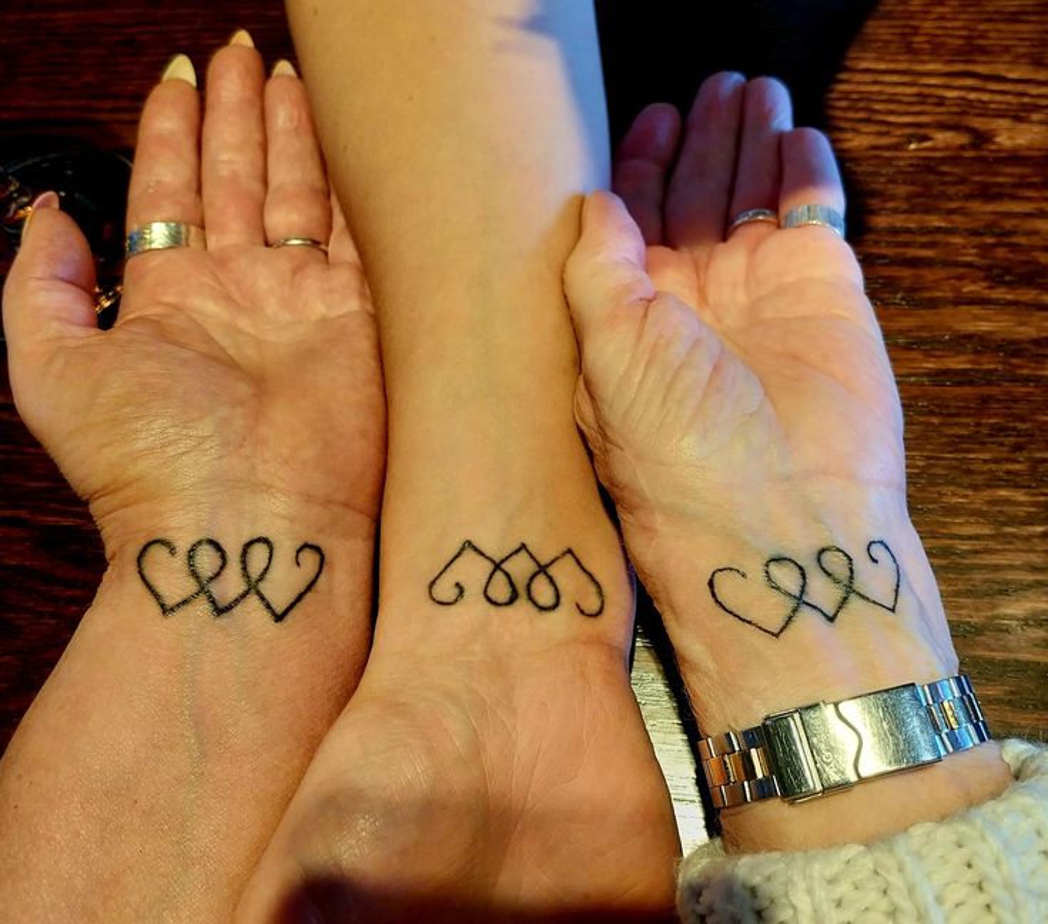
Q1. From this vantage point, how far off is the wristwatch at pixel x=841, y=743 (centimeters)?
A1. Estimated at 23.8 centimeters.

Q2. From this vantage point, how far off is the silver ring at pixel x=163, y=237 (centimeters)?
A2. Estimated at 31.4 centimeters.

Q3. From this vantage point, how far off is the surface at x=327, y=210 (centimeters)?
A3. Estimated at 33.2 centimeters.

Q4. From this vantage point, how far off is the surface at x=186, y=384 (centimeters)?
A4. Estimated at 28.0 centimeters.

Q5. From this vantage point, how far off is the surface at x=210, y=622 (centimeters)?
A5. Estimated at 26.5 centimeters.

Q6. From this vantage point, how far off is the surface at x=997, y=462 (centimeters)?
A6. Estimated at 30.8 centimeters.

